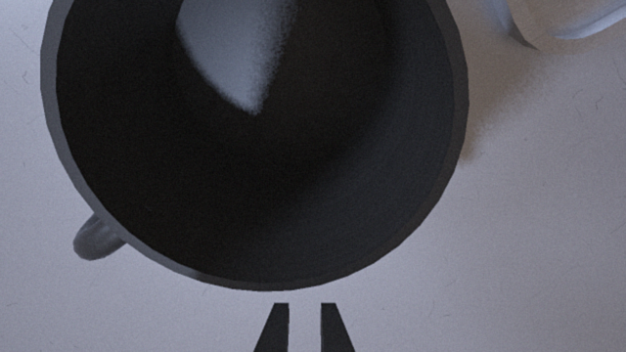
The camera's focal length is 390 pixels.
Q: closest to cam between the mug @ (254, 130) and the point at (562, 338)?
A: The mug @ (254, 130)
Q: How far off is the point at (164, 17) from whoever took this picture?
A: 0.128 metres
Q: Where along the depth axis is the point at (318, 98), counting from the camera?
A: 0.157 metres
